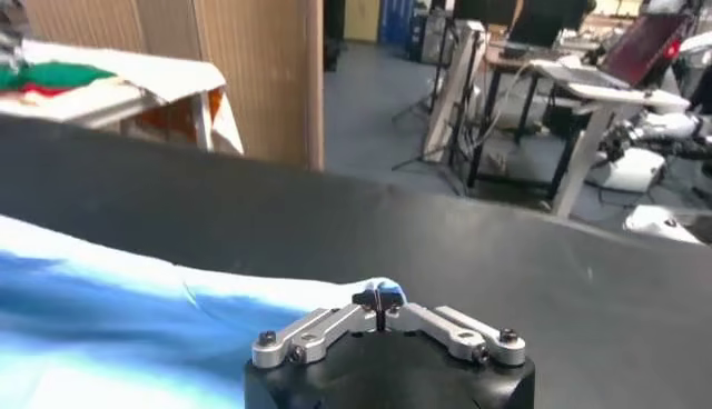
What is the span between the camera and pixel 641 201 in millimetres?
2294

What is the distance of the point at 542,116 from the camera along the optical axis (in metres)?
3.455

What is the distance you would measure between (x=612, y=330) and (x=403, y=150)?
2446 mm

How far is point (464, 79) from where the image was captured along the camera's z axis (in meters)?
2.202

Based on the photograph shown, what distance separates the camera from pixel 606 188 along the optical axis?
2.403 meters

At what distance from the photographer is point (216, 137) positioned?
125.9 centimetres

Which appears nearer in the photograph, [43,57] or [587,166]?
[43,57]

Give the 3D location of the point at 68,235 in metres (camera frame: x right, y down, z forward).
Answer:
(-0.317, 0.026, 0.397)

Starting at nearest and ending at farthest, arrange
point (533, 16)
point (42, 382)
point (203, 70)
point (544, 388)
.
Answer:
point (42, 382) < point (544, 388) < point (203, 70) < point (533, 16)

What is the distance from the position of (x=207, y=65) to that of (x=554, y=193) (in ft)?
6.437

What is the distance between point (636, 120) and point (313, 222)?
5.664 feet

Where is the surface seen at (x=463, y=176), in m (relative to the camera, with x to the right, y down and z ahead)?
(0.675, -0.224, 2.354)

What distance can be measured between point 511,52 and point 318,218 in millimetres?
2042

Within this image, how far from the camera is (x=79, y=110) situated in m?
0.756

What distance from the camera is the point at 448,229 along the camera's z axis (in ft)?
1.483

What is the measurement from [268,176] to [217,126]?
81.2 centimetres

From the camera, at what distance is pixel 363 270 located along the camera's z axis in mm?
379

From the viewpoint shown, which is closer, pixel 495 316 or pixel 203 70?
pixel 495 316

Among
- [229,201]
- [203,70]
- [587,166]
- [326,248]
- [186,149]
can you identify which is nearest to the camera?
[326,248]

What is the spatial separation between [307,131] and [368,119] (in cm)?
131.7

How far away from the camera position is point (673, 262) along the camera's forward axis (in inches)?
16.78

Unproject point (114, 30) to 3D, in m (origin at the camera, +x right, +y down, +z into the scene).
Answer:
(-1.283, -0.947, 1.904)

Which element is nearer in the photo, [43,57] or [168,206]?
[168,206]
